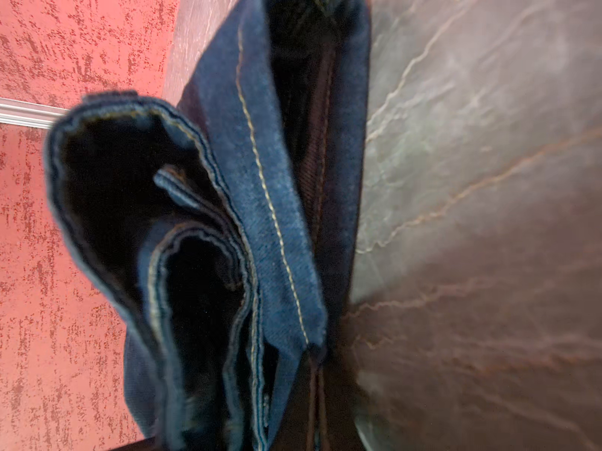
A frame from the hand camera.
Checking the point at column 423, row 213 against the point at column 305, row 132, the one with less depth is the point at column 423, row 213.
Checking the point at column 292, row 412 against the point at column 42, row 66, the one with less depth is the point at column 292, row 412.
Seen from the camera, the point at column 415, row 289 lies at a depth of 2.7 inches.
